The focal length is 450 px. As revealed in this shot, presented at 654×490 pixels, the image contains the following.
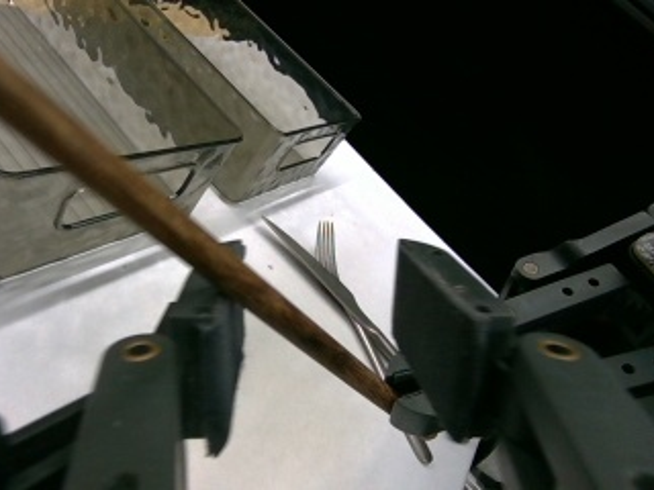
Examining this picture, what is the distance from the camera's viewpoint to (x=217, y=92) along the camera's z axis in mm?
314

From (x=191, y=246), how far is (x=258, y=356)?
21.9cm

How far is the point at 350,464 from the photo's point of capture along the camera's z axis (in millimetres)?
265

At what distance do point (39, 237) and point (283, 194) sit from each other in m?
0.23

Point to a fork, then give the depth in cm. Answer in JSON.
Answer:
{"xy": [328, 246], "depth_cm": 37.8}

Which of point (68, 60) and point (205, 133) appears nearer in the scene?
point (205, 133)

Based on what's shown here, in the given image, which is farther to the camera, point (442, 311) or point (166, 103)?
point (166, 103)

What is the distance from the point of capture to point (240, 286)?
0.07 m

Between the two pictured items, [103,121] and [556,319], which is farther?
[103,121]

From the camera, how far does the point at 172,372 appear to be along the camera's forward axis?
0.200 ft

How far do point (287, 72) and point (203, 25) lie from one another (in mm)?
117

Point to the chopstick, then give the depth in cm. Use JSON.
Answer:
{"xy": [107, 168], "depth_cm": 5.5}

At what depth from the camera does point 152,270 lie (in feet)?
0.86

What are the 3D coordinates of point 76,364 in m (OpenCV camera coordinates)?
(-0.119, 0.057, 0.200)

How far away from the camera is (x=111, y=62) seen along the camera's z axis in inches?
12.14

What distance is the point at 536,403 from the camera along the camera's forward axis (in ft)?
0.21

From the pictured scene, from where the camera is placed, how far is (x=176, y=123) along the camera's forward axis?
29.4 cm

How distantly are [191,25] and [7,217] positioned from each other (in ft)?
1.29

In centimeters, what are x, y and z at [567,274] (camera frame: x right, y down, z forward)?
(8.6, 1.1, 16.9)
